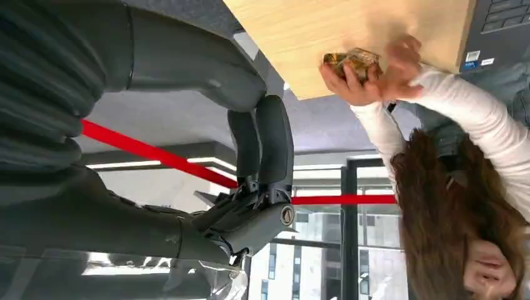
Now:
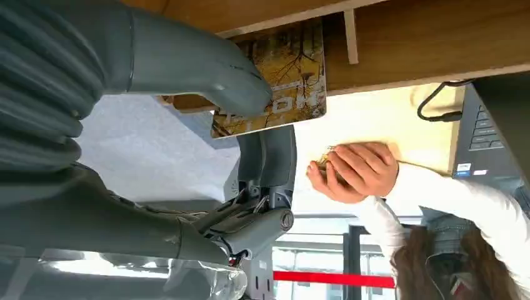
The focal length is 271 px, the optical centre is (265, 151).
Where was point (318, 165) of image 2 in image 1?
[329, 68]
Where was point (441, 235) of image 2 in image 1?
[440, 141]
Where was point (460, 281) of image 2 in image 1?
[454, 180]
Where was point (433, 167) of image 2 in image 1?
[439, 66]
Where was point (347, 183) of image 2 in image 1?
[358, 83]
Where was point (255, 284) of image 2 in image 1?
hidden
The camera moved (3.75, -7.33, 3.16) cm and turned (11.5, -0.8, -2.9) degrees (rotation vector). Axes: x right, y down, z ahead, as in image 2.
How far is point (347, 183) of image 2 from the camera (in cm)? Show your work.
In image 1: (358, 83)
Lens distortion: small
Corrected for the turn = (358, 83) rotated by (-11.5, 0.8, 2.9) degrees = (362, 143)
Parallax in y = 143 - 183 = -40 px
Pixels from centre = 143 - 151 = -8 px
Depth = (focal length · move down - pixels from centre · move ahead) / parallax = (271 · (-7.33) - (-8) · 3.16) / (-40) = (-1986.43 - (-25.28)) / (-40) = -1961.15 / (-40) = 49.0 cm
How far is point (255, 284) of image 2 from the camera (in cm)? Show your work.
In image 1: hidden, so can't triangulate
Estimated depth ≈ 111.2 cm
